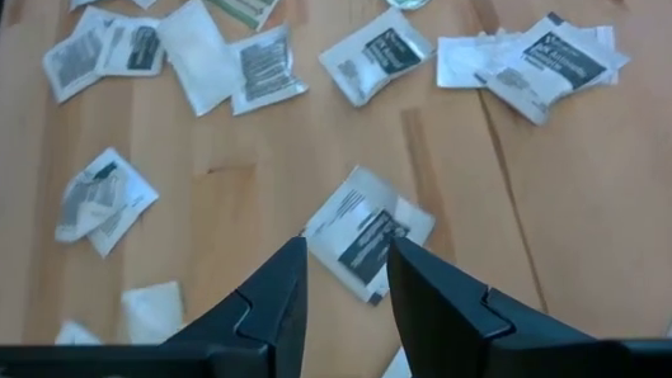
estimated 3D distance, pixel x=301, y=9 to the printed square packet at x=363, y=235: 16.3 centimeters.
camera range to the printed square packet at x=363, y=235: 21.9 centimeters.
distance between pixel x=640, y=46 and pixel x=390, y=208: 15.7 centimeters.
